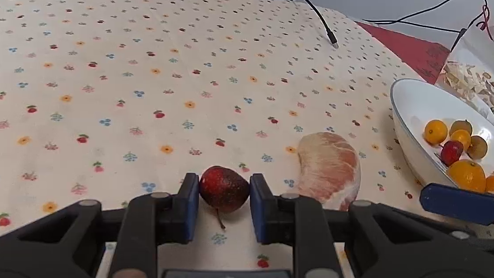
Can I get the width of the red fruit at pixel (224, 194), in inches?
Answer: 0.9 inches
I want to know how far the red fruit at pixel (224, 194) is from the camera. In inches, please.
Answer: 5.8 inches
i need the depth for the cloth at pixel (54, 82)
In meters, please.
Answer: 0.219 meters
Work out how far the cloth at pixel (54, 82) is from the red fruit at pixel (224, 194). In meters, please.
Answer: 0.156 meters
